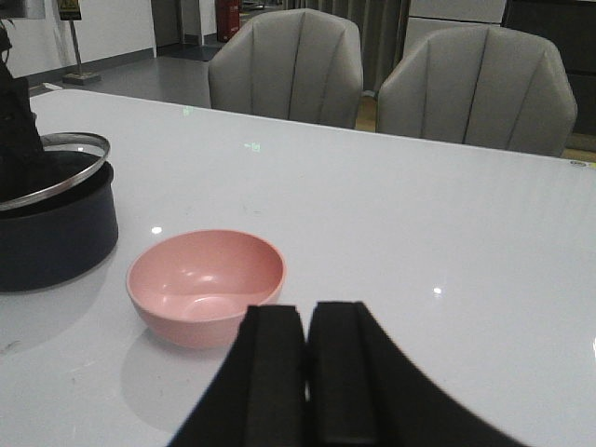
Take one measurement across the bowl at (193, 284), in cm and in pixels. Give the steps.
True span ≈ 13.0 cm
Edge pixels: (152, 330), (255, 235)
Apparent span = √((255 - 152)² + (330 - 235)²) = 140 px
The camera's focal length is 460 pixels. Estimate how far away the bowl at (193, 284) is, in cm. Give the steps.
Depth = focal length · true span / apparent span = 460 · 13.0 / 140 = 42.7 cm
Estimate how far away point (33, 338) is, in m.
0.400
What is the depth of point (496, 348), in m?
0.406
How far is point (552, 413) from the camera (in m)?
0.349
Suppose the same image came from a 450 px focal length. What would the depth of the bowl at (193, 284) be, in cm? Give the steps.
Depth = focal length · true span / apparent span = 450 · 13.0 / 140 = 41.8 cm
